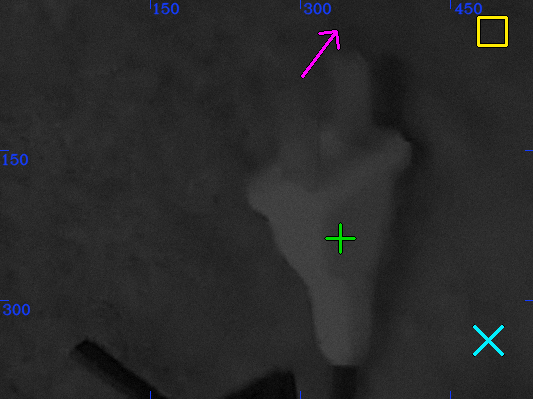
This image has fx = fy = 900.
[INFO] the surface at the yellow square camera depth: 141mm
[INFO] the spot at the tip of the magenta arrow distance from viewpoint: 151mm
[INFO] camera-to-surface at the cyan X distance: 167mm
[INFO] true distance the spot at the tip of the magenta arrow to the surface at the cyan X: 64mm
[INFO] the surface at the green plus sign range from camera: 162mm
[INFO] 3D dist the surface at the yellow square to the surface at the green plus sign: 45mm
